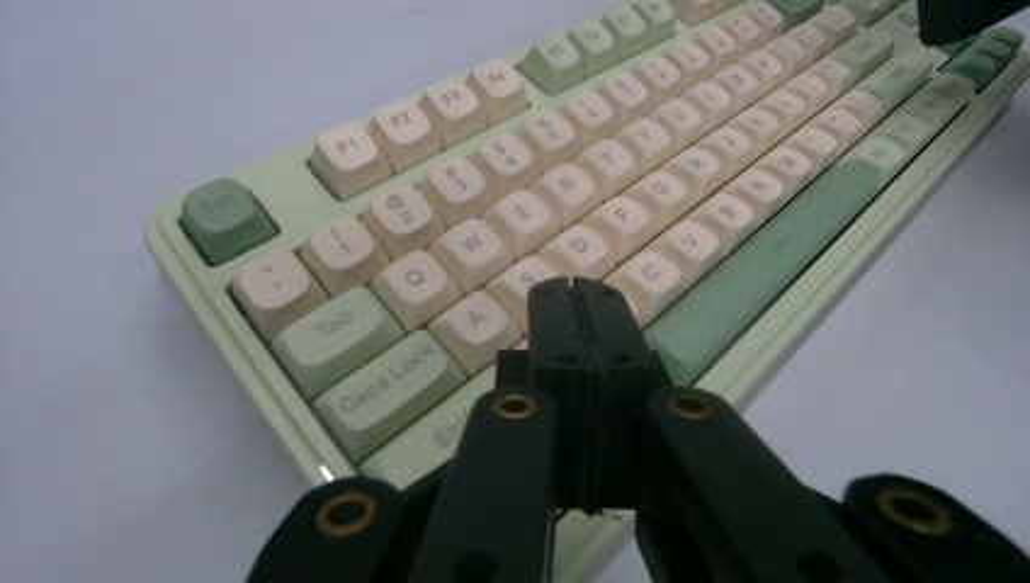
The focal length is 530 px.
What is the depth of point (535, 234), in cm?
15.0
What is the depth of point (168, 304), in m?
0.16
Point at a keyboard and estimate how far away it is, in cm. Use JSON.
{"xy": [691, 154], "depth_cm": 17.6}
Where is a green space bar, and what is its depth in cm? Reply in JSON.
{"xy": [710, 317], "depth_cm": 14.2}
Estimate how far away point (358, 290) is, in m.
0.13
